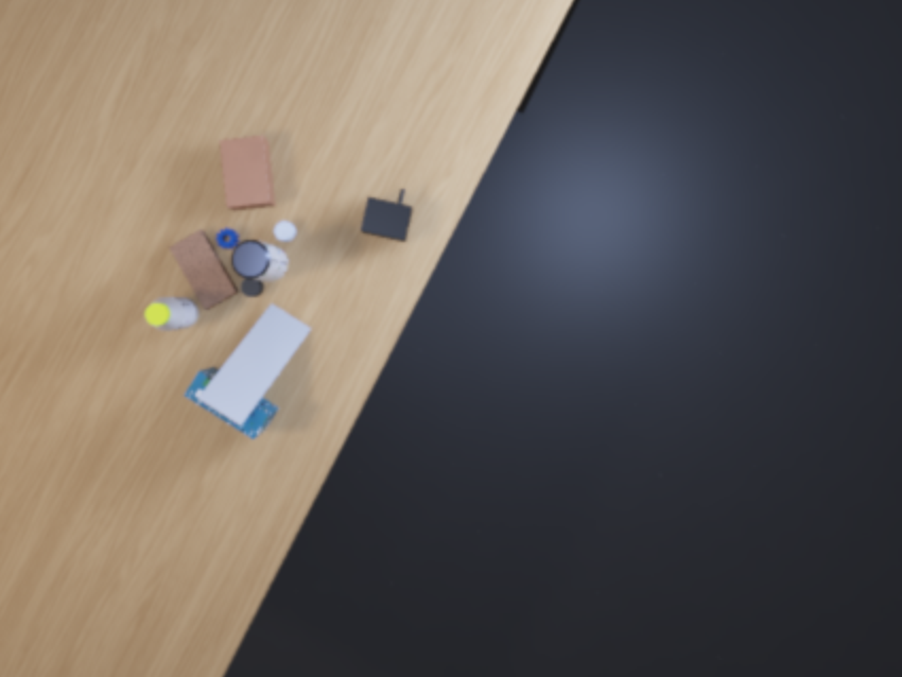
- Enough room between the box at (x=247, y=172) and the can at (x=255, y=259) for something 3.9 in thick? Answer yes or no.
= No
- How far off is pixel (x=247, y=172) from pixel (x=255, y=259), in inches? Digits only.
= 6.4
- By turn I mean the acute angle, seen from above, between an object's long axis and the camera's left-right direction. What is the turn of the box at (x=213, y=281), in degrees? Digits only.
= 60
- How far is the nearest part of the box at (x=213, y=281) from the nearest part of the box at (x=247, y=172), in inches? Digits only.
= 2.1
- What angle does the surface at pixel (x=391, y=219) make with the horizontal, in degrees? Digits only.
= 0
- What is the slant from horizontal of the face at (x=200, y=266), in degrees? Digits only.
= 0
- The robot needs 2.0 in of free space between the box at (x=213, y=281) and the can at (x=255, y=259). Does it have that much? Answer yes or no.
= No
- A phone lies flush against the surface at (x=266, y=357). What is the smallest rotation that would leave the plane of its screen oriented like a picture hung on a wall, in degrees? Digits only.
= 58
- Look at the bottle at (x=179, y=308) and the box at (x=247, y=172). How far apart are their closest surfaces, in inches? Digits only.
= 5.8
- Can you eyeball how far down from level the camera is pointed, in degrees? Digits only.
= 87
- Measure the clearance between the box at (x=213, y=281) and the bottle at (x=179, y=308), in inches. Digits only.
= 0.5
